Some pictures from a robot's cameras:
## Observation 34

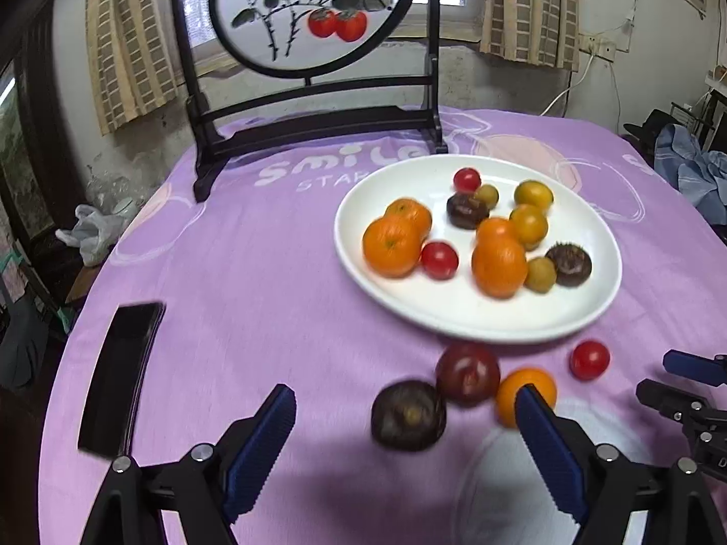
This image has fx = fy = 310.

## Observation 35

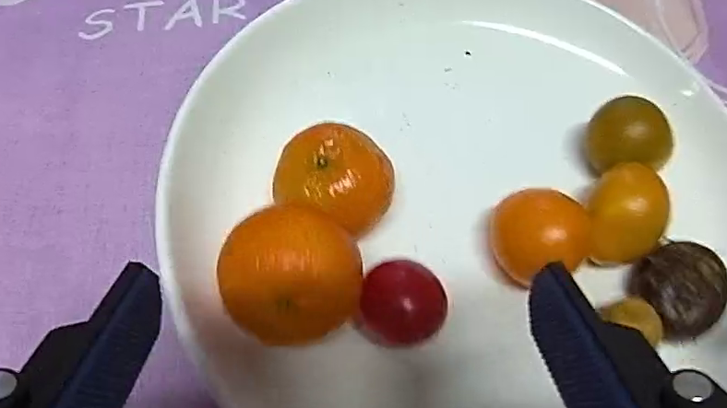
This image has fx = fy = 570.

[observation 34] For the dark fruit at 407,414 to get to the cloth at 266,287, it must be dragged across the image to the left.
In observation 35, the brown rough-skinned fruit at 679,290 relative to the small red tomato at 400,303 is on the right.
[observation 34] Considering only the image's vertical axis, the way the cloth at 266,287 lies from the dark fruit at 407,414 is up.
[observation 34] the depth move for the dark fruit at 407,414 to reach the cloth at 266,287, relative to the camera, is farther
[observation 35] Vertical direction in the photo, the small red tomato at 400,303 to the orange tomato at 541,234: up.
